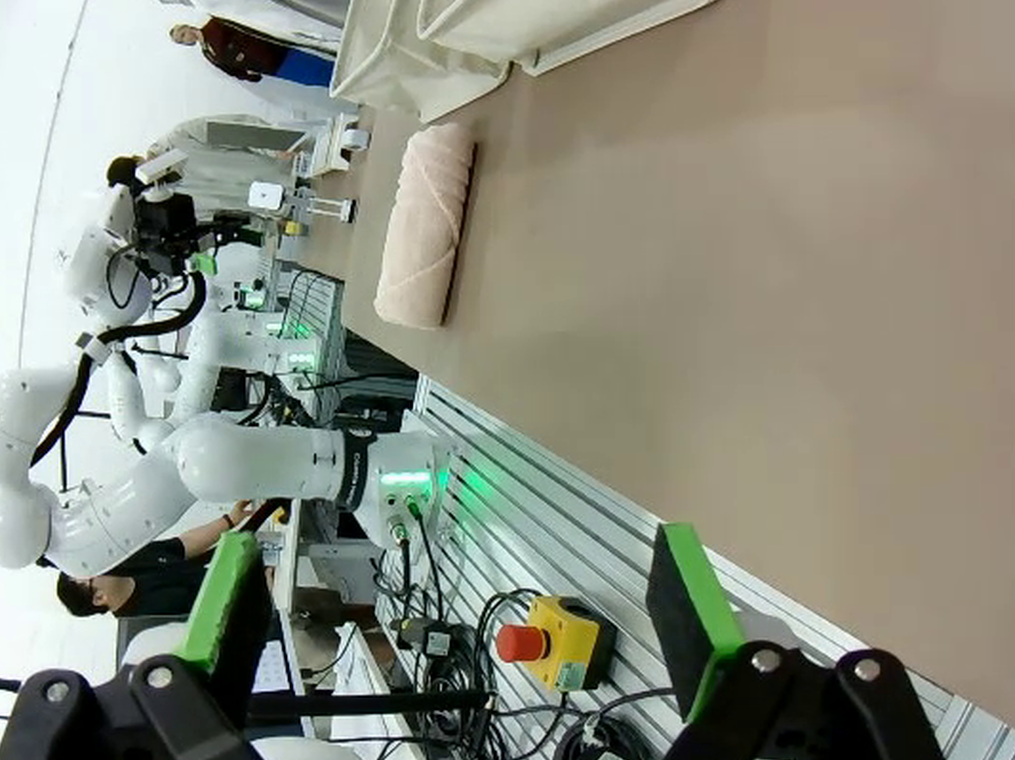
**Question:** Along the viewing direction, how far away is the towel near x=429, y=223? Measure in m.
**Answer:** 0.690 m

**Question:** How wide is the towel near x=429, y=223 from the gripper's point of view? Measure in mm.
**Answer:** 77 mm

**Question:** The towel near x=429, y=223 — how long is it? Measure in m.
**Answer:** 0.213 m

